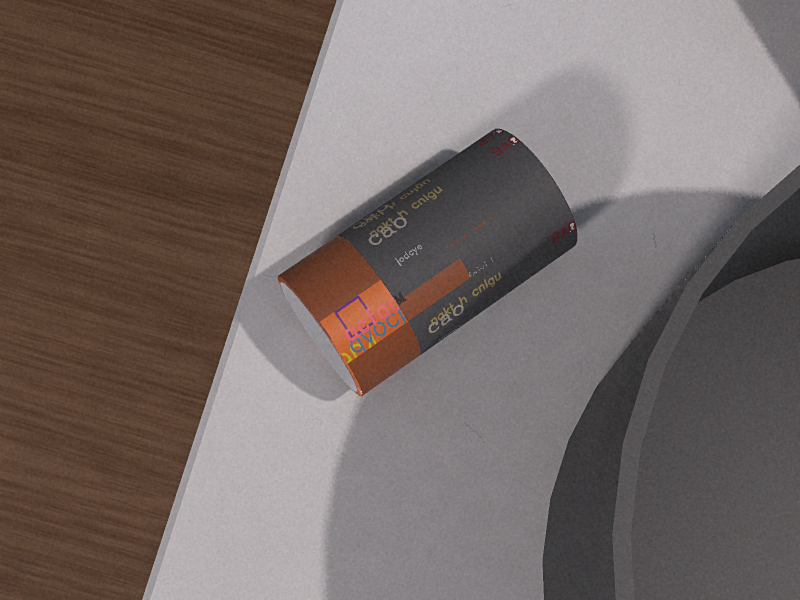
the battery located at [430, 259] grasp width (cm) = 3.2
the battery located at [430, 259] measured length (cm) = 6.5
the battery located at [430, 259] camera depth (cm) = 28.9
